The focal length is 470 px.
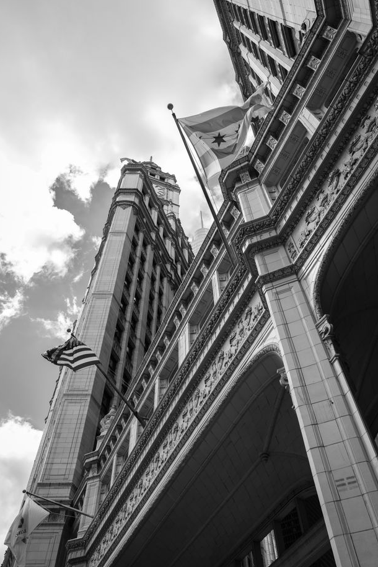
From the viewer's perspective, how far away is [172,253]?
7590cm

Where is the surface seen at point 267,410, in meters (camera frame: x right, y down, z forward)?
(2.49, 4.04, 14.79)

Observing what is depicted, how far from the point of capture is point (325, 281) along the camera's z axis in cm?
1220

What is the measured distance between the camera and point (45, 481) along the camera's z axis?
29.4 m

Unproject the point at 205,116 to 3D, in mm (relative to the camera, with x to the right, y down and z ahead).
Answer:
(671, -6830, 19036)

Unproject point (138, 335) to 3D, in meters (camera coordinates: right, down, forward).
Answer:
(-5.32, 5.48, 49.03)

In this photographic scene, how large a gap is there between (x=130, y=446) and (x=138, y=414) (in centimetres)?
160

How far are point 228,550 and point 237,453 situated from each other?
17.8 ft

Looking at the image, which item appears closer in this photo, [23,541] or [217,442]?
[217,442]

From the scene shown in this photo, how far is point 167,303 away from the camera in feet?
210

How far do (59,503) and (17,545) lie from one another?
392 cm

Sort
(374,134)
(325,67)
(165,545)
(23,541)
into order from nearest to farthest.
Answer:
(374,134) < (325,67) < (165,545) < (23,541)

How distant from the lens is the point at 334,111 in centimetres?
1305

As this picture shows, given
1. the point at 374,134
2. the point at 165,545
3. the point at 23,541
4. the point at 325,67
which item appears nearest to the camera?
the point at 374,134

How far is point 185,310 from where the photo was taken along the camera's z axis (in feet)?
80.8

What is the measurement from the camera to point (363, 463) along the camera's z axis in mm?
8632

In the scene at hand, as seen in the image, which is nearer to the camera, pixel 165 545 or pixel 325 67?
pixel 325 67

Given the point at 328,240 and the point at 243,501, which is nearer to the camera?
the point at 328,240

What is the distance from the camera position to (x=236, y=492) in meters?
16.5

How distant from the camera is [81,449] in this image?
31664 mm

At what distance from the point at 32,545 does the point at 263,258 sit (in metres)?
23.0

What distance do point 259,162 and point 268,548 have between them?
14.2 metres

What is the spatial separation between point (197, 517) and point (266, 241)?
35.5 ft
